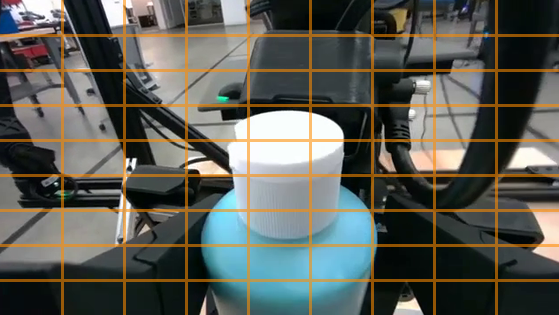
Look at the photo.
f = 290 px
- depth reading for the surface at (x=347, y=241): 72 mm
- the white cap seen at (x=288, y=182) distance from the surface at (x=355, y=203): 30 mm
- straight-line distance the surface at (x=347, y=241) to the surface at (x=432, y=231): 26 mm
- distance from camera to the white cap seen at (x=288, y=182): 60 mm
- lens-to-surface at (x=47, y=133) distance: 2682 mm
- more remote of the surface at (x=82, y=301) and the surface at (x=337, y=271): the surface at (x=337, y=271)
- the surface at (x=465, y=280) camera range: 67 mm
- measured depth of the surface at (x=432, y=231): 79 mm
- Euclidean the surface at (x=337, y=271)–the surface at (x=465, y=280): 30 mm
